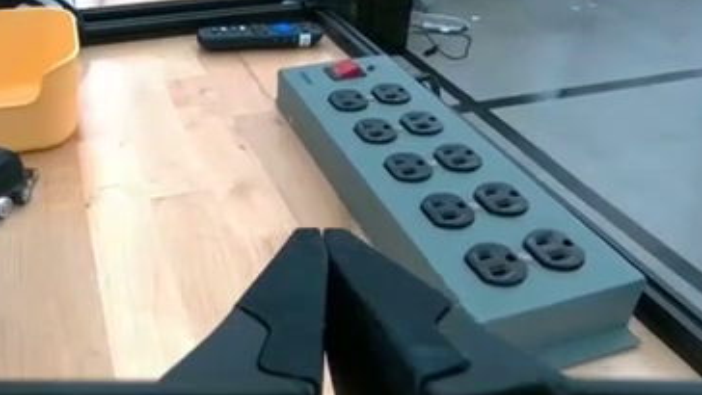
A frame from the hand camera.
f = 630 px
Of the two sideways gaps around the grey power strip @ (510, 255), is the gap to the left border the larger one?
Yes

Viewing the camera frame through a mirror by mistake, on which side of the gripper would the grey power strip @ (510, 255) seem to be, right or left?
Left

